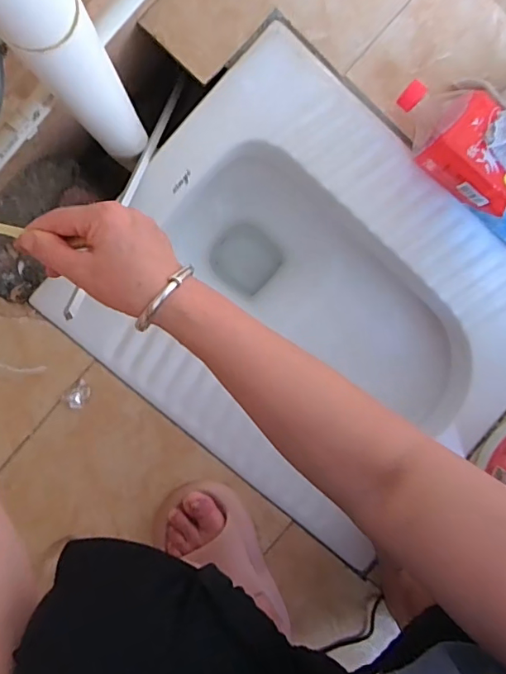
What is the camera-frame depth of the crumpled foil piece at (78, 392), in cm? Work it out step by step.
Edge pixels: (86, 383), (68, 408)
Actual size parallel to the image plane ≈ 3.4 cm
Apparent size = √((86 - 68)² + (408 - 383)²) = 31 px
Focal length ≈ 490 px
Depth = focal length · actual size / apparent size = 490 · 3.4 / 31 = 53.7 cm
